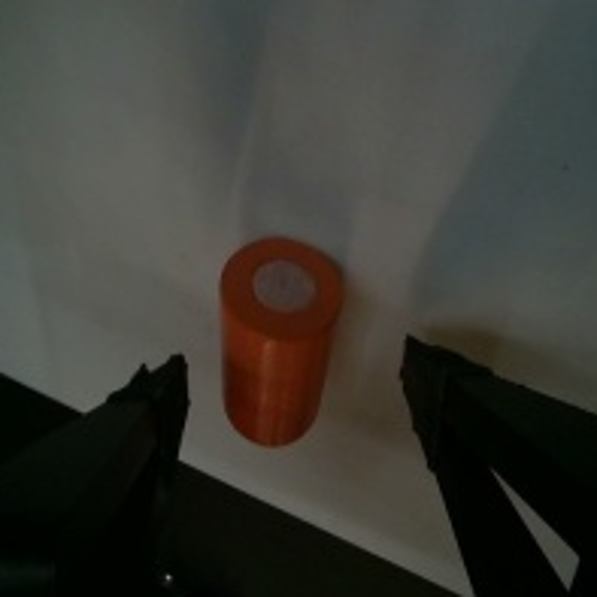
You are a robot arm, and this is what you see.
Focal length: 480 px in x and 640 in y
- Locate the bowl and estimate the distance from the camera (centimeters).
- I can't see the bowl here.
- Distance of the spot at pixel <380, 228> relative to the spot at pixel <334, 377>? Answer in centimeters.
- 5.0 cm
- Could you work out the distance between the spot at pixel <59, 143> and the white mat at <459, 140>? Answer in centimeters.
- 14.1 cm
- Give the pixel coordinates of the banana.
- I can't find the banana in this picture.
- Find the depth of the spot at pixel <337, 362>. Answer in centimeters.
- 17.8 cm
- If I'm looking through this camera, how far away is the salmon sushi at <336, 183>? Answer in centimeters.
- The camera can't see the salmon sushi from here.
